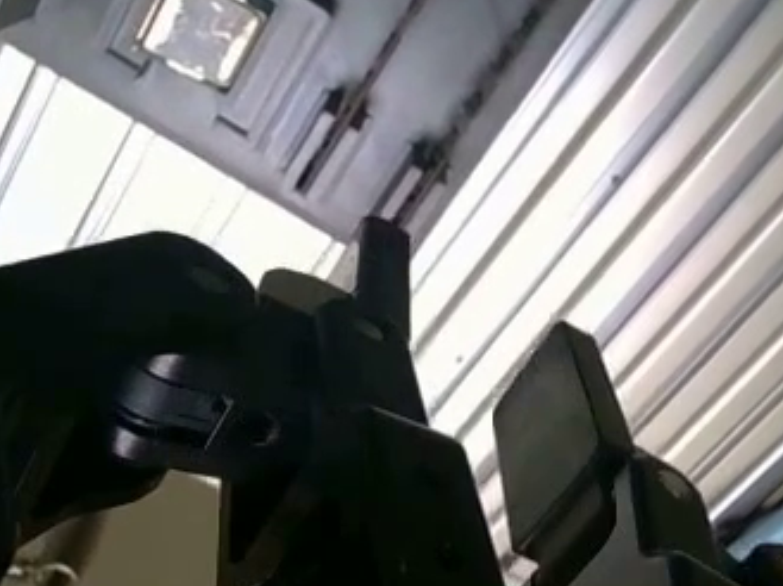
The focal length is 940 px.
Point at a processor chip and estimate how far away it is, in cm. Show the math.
Pixel: (205, 27)
Endpoints: (158, 2), (248, 52)
Size in the image = √((248 − 158)² + (52 − 2)²) = 103 px
Actual size ≈ 3.3 cm
Depth = focal length × actual size ÷ size in the image = 940 × 3.3 ÷ 103 = 30.1 cm
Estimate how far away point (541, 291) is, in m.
0.383
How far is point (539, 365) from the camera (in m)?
0.147
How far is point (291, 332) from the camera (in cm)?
11.1
